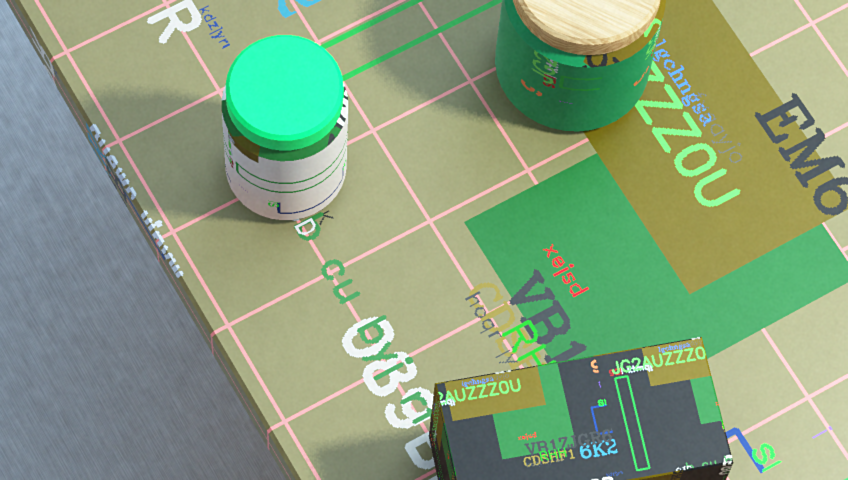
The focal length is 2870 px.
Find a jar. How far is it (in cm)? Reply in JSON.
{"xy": [285, 127], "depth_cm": 135.2}
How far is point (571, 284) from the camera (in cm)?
143.0
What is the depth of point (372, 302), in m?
1.422
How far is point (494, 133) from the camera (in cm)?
146.1
